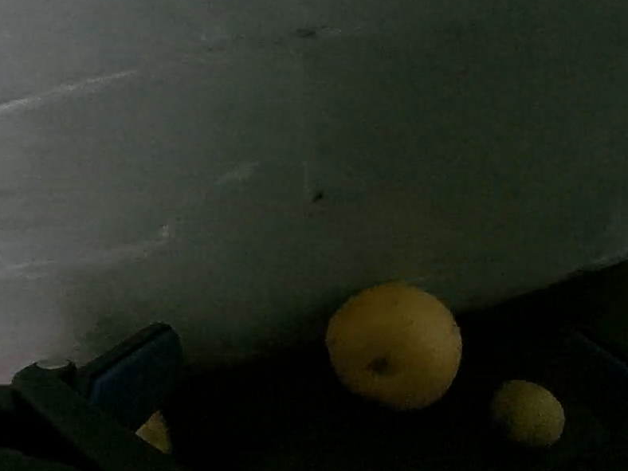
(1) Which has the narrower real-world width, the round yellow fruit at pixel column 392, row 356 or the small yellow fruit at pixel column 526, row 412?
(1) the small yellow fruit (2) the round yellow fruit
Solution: (1)
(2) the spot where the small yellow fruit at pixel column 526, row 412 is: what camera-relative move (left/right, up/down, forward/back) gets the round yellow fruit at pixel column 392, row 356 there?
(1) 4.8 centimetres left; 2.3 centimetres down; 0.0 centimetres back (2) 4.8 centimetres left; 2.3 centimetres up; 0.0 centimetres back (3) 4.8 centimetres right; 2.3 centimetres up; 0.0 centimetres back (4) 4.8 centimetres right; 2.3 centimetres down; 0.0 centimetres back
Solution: (4)
